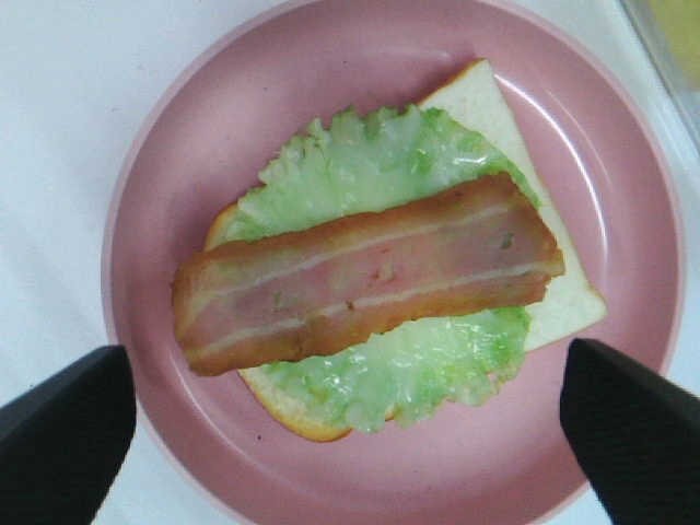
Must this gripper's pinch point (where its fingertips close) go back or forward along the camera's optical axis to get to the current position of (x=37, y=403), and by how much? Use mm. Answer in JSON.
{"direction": "back", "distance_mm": 30}

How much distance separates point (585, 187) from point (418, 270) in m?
0.10

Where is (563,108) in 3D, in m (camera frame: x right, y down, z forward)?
(0.084, -0.050, 0.211)

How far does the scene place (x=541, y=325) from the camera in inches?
7.98

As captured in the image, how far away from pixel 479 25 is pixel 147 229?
0.472 ft

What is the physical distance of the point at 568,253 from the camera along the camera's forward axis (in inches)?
7.97

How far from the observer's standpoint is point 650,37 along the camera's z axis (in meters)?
0.22

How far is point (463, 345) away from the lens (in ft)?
0.65

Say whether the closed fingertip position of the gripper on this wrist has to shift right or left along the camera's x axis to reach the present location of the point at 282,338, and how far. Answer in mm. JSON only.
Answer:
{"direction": "left", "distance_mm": 20}

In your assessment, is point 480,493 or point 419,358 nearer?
point 419,358

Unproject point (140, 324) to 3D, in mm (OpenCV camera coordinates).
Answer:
(-77, 32, 202)

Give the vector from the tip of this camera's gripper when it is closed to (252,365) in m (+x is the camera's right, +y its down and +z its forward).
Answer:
(-0.031, 0.009, 0.054)

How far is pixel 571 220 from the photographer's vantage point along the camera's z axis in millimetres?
219

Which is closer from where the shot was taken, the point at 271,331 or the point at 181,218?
the point at 271,331

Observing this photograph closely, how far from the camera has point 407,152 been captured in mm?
192

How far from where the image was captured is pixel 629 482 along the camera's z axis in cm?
9.8

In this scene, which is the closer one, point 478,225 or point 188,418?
point 478,225

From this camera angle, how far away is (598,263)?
0.22m

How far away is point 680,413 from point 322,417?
0.429 ft

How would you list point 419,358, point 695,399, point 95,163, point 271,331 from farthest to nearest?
point 95,163
point 419,358
point 271,331
point 695,399

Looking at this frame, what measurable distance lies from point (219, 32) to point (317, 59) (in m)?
0.04

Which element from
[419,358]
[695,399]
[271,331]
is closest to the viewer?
[695,399]

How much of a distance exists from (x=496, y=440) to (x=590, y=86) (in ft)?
0.47

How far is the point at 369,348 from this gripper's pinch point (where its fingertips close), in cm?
7.5

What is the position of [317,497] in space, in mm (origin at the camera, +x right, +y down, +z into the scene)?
(-12, 101, 213)

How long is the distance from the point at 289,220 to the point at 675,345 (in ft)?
0.50

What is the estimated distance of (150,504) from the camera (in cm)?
22.4
